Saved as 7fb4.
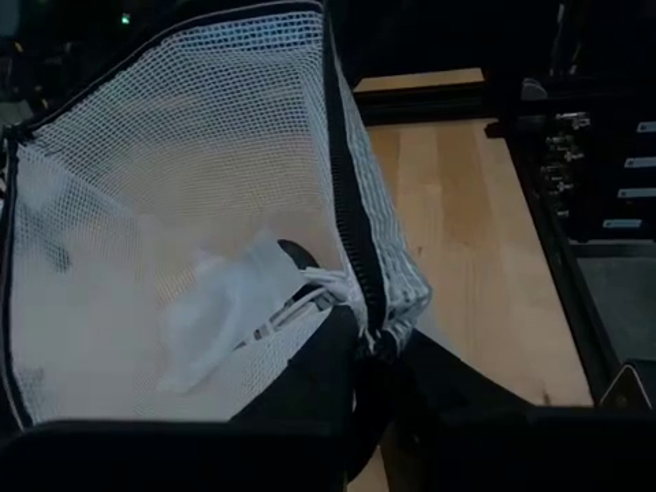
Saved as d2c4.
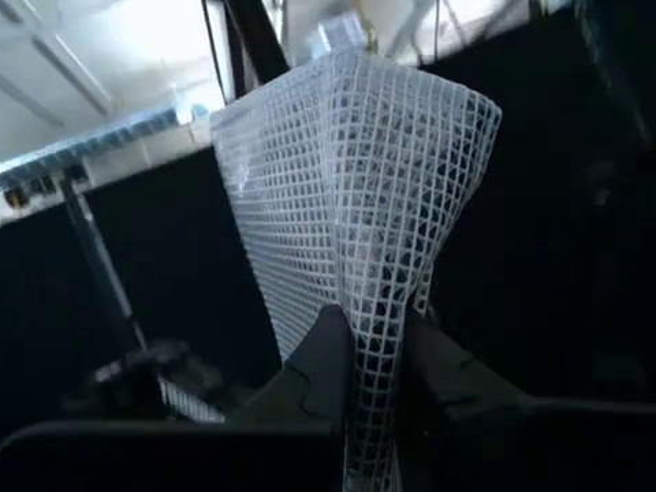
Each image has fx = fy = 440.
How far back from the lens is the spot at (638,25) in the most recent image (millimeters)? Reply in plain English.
The depth is 855 millimetres.
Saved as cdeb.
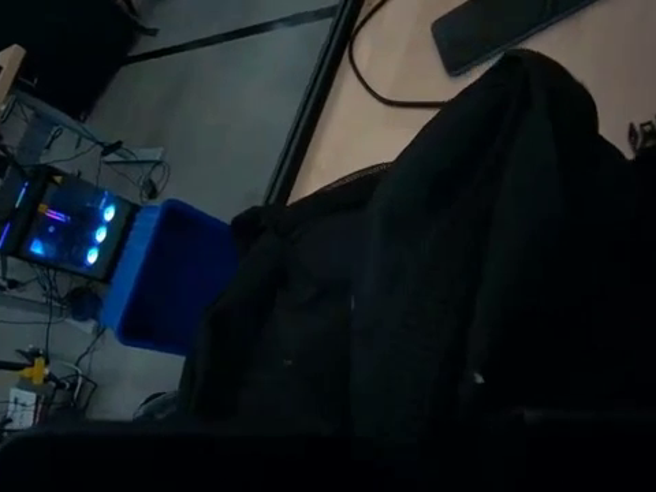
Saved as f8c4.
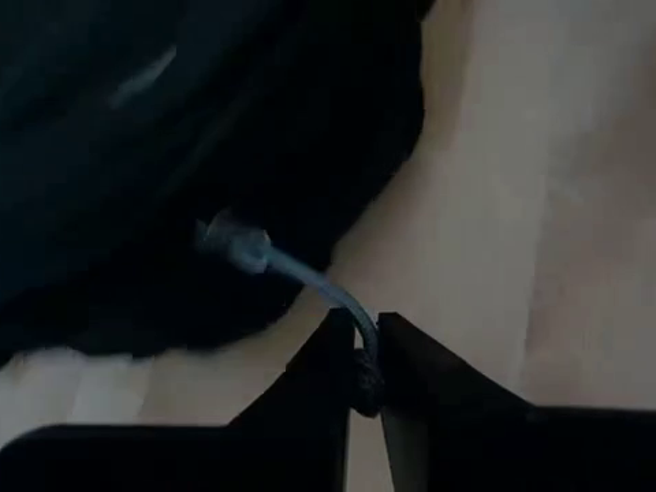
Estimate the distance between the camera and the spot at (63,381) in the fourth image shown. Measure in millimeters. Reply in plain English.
That's 241 millimetres.
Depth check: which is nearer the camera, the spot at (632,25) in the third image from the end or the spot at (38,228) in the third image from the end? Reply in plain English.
The spot at (632,25) in the third image from the end.
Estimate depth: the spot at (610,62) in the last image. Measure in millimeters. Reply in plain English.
It's about 207 millimetres away.
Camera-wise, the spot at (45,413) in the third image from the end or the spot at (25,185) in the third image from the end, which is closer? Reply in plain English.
That would be the spot at (45,413) in the third image from the end.
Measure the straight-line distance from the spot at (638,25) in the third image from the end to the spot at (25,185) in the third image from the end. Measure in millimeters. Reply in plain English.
Best guess: 4198 millimetres.
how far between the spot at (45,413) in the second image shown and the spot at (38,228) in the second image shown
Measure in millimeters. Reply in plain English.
Somewhere around 432 millimetres.
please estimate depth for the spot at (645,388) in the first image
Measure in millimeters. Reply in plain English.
It's roughly 206 millimetres from the lens.
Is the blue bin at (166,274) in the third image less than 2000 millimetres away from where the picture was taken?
Yep
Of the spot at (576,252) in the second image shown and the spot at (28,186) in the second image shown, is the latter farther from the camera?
Yep
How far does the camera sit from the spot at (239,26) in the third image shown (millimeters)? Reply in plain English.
Depth: 2610 millimetres.
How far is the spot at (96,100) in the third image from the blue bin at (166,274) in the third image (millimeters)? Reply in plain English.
That's roughly 2763 millimetres.
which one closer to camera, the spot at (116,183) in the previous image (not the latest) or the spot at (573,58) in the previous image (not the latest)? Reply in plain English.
It looks like the spot at (573,58) in the previous image (not the latest) is nearer.
